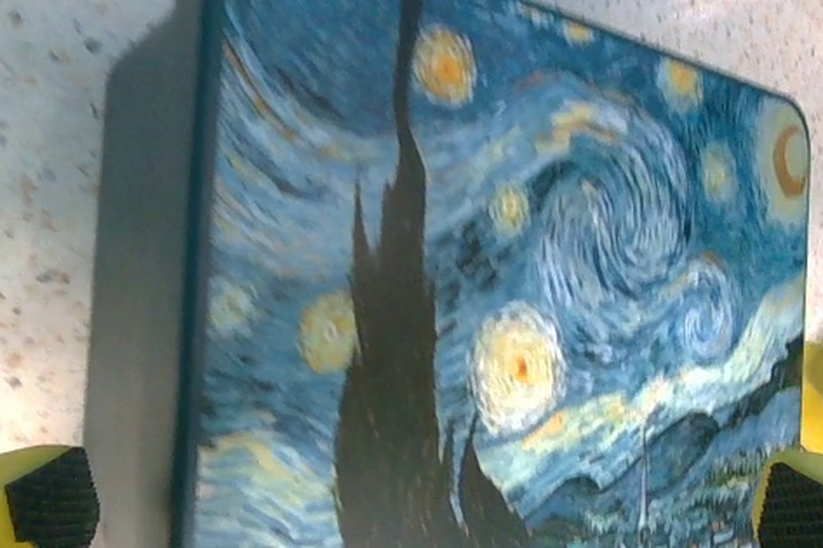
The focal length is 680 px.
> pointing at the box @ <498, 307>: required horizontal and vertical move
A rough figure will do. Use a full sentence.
The end effector points straight at the box @ <498, 307> after shifting 14 millimetres right and 7 millimetres up.
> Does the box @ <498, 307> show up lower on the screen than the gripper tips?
No.
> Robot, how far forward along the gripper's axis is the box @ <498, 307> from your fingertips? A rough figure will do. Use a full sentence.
Counting only the direction the gripper points, the box @ <498, 307> is ahead of the jaw tips by 34 millimetres.
